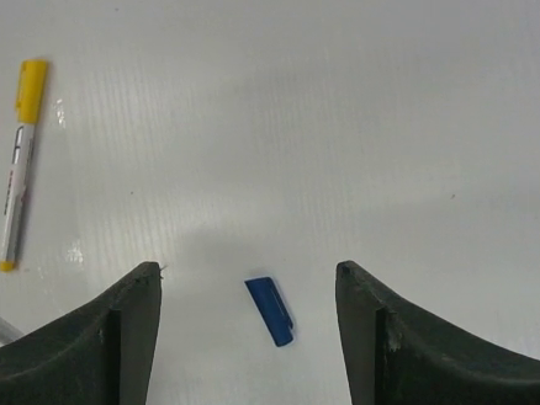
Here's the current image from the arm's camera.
Input: In a horizontally flipped print of this photo, which half, right or left, should you tell a friend to check for the yellow cap at (33,69)?
Options: right | left
Output: right
Input: If an object at the centre and the yellow cap at (33,69) were listed from right to left, would the yellow cap at (33,69) be listed before or after the centre object?
Options: before | after
Output: after
